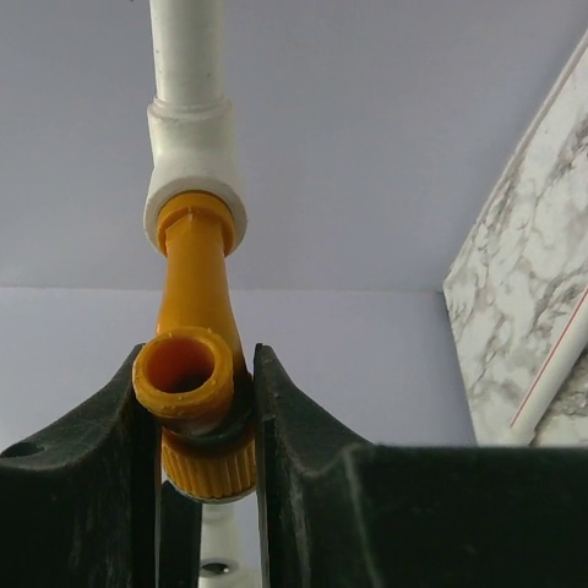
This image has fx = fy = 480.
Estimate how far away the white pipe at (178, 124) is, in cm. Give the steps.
Actual size ≈ 3.2 cm
Edge pixels: (148, 124), (233, 124)
Size in the image = 233 − 148 = 85 px
Depth = focal length × actual size ÷ size in the image = 480 × 3.2 ÷ 85 = 18.1 cm
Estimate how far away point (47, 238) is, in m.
0.845
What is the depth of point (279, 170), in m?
0.706
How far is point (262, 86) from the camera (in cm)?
59.0
